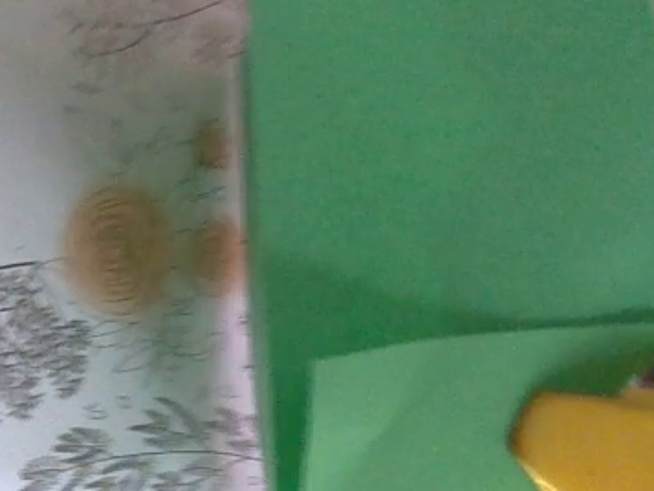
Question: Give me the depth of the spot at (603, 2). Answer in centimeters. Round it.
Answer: approximately 18 centimeters

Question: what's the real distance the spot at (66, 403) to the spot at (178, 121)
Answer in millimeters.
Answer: approximately 99 millimeters

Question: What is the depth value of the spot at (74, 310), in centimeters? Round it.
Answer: approximately 20 centimeters

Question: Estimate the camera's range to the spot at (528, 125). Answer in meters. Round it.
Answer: approximately 0.17 meters

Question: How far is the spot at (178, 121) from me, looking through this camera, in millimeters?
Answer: approximately 237 millimeters

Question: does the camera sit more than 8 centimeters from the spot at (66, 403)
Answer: yep

